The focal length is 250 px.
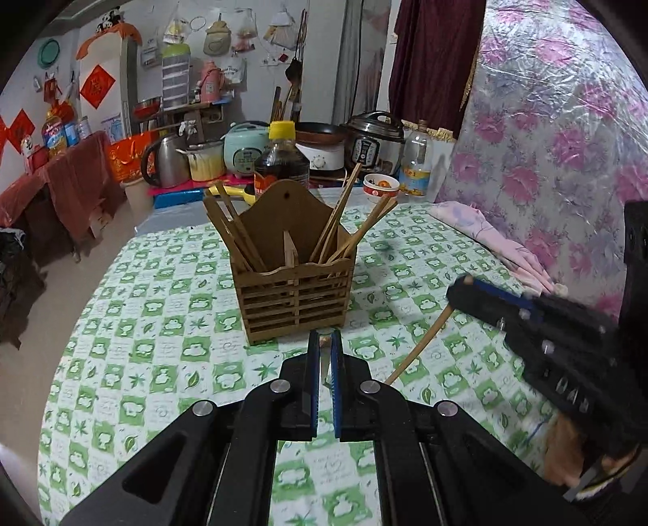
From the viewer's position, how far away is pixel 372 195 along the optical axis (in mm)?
728

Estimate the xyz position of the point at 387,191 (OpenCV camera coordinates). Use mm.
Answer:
(189, -256, 710)

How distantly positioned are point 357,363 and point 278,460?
19.5 centimetres

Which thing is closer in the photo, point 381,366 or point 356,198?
point 381,366

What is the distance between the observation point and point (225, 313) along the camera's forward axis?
35.4 cm

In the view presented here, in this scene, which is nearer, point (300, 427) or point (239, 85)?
point (300, 427)

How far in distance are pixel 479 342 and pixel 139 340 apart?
0.53 metres

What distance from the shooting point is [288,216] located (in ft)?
0.96

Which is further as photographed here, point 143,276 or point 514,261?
point 514,261

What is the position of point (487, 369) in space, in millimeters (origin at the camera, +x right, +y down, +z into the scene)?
(241, 139, 295)

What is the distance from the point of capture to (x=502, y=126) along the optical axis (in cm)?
46.1

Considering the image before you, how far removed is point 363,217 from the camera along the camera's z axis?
25.19 inches

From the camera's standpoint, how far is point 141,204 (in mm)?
1465

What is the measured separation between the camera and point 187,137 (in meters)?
1.50

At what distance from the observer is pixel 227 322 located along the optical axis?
0.34 meters

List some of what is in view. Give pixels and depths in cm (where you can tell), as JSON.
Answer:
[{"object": "clear bottle", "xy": [415, 168]}, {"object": "dark sauce bottle", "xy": [281, 162], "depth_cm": 27.4}, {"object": "kettle", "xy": [168, 160], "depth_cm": 75.6}, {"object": "chopstick", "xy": [324, 341]}, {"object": "green-checked tablecloth", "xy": [154, 364], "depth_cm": 26.5}, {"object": "wooden slatted utensil holder", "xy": [293, 291], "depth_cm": 28.9}]

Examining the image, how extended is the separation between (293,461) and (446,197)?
86.0 centimetres

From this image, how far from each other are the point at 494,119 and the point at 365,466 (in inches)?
32.29
